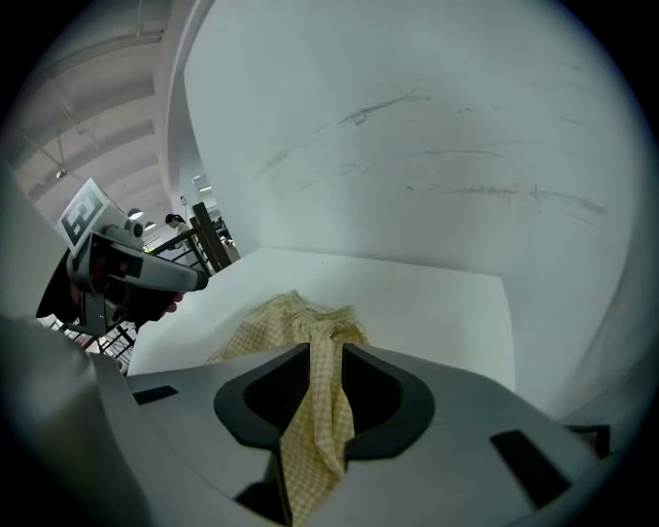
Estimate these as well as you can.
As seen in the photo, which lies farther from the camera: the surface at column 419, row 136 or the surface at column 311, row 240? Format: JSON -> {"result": "surface at column 311, row 240"}
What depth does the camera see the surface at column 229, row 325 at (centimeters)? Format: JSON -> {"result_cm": 27.6}
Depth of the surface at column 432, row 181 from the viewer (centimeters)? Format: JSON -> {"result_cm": 20.5}
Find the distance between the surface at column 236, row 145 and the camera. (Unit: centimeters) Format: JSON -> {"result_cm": 45.2}
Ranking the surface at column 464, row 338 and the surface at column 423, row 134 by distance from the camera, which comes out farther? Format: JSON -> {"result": "surface at column 423, row 134"}
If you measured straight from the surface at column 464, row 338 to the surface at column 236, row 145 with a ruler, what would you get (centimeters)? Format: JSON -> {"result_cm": 80.5}
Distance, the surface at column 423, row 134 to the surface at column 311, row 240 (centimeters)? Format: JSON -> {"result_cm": 36.8}
